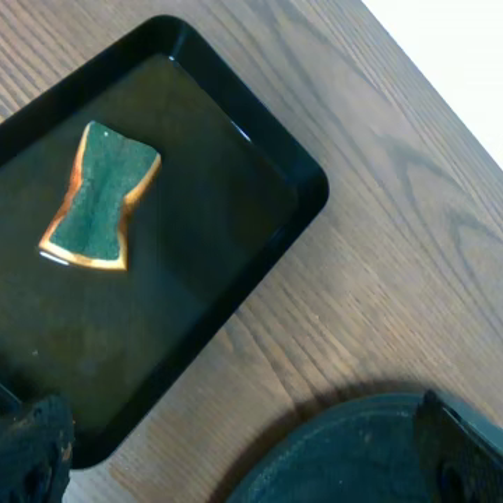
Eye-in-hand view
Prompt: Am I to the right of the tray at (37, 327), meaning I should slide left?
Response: Yep

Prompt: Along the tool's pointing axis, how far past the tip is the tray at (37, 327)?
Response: Projected onto the approach axis, the distance from the fingertips to the tray at (37, 327) comes to 17.2 centimetres.

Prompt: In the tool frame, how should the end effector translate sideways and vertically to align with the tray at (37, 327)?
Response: In the gripper's own frame, pointing the fingers straight at the tray at (37, 327) calls for a shift of 13.5 centimetres to the left and 10.1 centimetres down.

